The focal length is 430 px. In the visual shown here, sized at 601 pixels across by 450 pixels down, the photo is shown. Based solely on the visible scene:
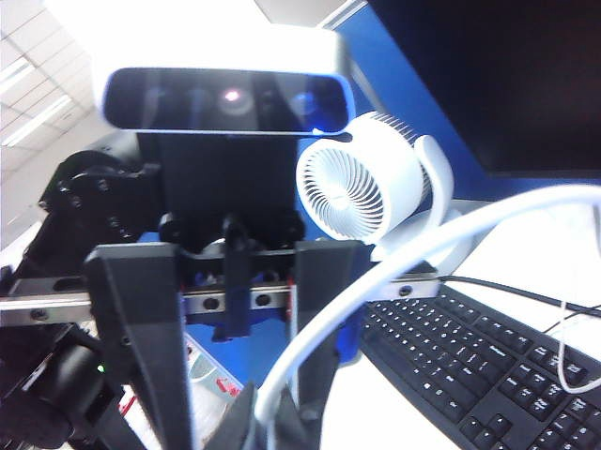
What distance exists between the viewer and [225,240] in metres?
0.159

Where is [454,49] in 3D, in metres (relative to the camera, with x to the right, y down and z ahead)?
(0.141, -0.166, 0.408)

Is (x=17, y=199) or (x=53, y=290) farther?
(x=17, y=199)

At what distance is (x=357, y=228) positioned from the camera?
719mm

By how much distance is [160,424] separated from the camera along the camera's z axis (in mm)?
128

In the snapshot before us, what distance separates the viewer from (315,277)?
0.146 m

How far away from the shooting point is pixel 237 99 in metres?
0.123

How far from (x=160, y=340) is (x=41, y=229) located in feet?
0.617

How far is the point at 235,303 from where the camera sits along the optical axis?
0.161 m

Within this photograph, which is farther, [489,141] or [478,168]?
[478,168]

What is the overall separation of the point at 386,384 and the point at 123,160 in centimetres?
45.9

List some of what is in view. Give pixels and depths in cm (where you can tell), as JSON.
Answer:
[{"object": "keyboard", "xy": [460, 360], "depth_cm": 49.4}, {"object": "charging cable", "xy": [376, 282]}, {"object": "white desk fan", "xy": [362, 183], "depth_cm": 67.3}]

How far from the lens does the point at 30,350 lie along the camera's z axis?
336 mm

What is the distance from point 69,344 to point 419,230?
556mm

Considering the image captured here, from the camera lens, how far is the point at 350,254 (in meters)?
0.149

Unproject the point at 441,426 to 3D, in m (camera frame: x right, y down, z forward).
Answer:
(0.143, 0.213, 0.451)

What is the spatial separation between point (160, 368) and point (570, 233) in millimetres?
589

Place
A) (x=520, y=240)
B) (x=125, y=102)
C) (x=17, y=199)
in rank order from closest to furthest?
1. (x=125, y=102)
2. (x=520, y=240)
3. (x=17, y=199)
